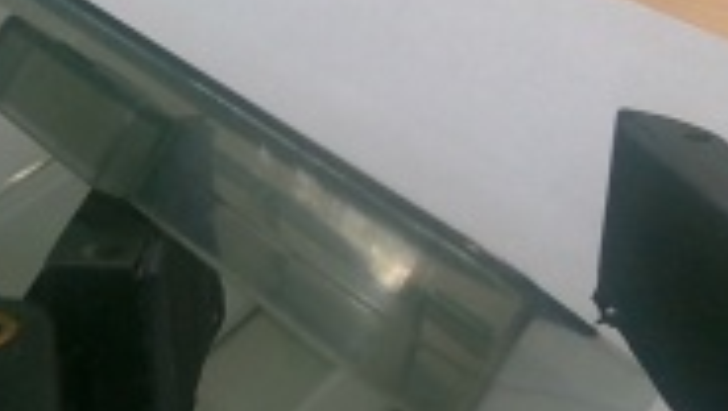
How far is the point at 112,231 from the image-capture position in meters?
0.077

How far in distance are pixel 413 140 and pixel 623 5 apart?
0.109 meters

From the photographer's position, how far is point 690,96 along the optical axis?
29.4 cm

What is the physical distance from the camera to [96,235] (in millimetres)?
76

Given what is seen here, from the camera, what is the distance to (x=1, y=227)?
21.8 centimetres

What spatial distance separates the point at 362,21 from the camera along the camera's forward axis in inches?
12.83

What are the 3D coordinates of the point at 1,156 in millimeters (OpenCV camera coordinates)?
(-112, -15, 261)

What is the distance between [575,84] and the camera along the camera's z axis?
0.299 metres

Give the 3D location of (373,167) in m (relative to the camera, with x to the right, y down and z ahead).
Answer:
(0.003, -0.012, 0.276)

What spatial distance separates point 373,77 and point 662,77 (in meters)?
0.101

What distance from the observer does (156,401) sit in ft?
0.249

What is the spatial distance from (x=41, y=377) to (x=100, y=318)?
12 mm

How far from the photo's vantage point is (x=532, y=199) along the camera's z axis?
0.873 ft

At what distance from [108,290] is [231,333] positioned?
0.542 ft

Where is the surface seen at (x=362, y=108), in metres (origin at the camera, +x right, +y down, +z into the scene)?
(-0.001, -0.034, 0.294)

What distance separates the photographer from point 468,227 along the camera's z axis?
10.23 inches

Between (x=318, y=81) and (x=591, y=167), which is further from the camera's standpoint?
(x=318, y=81)

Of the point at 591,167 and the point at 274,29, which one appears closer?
the point at 591,167

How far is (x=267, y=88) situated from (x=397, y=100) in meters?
0.047

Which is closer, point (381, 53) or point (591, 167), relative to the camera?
point (591, 167)

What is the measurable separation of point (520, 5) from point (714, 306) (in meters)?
0.261
